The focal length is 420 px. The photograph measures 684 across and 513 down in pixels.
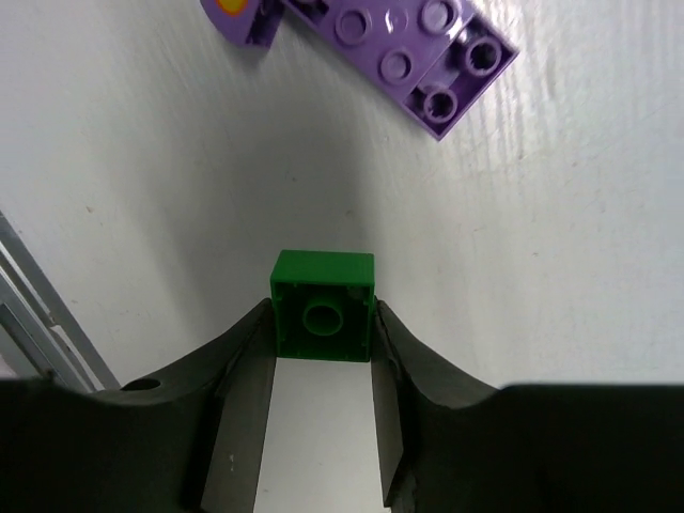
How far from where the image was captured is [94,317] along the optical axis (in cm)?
18.5

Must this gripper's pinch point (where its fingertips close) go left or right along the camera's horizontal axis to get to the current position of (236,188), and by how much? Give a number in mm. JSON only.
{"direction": "left", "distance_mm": 33}

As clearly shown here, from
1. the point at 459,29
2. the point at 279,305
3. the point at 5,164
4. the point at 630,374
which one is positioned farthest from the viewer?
the point at 630,374

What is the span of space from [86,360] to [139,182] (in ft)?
0.329

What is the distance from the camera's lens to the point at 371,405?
19.6cm

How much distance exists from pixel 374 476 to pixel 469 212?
0.149 meters

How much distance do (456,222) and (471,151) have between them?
2.6cm

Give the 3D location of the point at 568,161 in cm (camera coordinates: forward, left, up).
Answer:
(14.2, -7.7, 3.4)

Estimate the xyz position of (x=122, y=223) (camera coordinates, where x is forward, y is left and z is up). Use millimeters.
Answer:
(164, 87, 15)

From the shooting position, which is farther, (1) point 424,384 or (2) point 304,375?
(2) point 304,375

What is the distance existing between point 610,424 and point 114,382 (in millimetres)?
220

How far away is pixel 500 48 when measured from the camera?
0.115m

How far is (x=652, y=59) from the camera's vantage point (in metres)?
0.127

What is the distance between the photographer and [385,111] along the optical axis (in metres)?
0.139

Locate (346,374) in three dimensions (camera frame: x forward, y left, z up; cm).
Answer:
(18.9, -0.2, -5.0)

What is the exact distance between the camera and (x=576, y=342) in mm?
174

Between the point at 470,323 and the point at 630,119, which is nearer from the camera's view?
the point at 630,119

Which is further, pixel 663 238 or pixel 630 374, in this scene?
pixel 630 374

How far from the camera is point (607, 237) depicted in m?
0.153

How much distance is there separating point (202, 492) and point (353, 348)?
0.078 m

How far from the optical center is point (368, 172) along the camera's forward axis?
0.487 ft

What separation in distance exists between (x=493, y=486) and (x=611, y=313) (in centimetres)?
15.8

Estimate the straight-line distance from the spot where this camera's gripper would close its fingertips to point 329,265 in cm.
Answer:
2.2

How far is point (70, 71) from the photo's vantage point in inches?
5.50

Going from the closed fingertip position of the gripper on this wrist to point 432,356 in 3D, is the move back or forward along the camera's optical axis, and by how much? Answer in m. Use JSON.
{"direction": "back", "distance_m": 0.055}

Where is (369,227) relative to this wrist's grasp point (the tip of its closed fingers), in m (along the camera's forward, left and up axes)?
(0.008, -0.016, 0.030)

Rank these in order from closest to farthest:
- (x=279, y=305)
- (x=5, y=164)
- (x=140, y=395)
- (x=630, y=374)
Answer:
(x=140, y=395)
(x=279, y=305)
(x=5, y=164)
(x=630, y=374)
